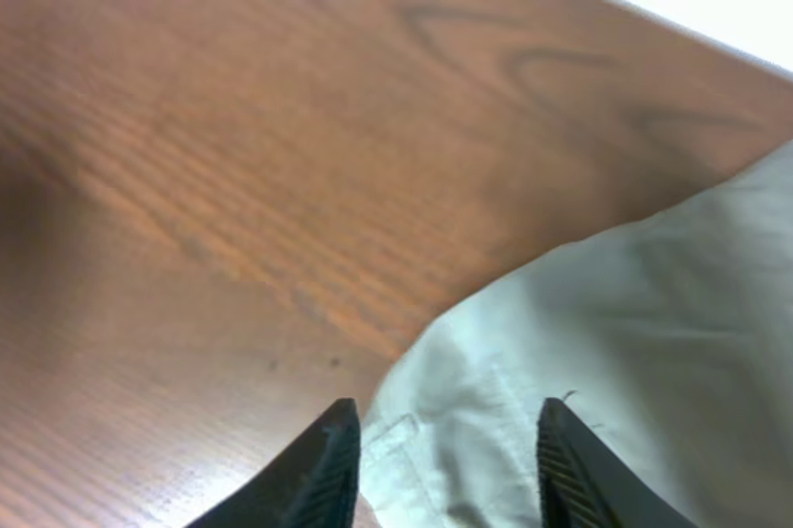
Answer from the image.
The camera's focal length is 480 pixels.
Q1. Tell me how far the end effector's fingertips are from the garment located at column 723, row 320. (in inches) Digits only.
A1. 11.7

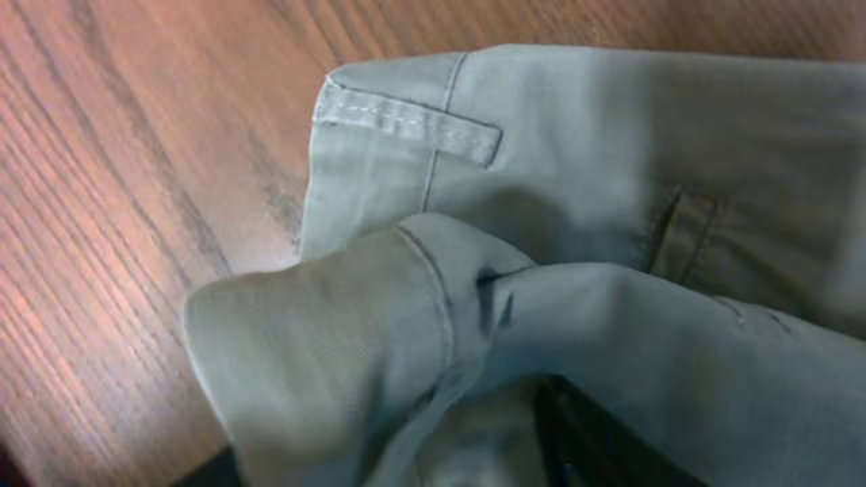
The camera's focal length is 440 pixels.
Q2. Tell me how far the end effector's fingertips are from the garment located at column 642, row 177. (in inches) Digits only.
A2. 3.3

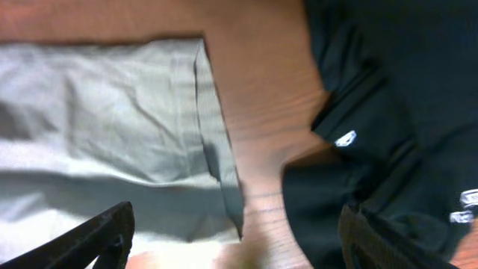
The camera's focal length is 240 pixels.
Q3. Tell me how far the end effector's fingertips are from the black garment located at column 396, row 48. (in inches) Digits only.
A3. 7.0

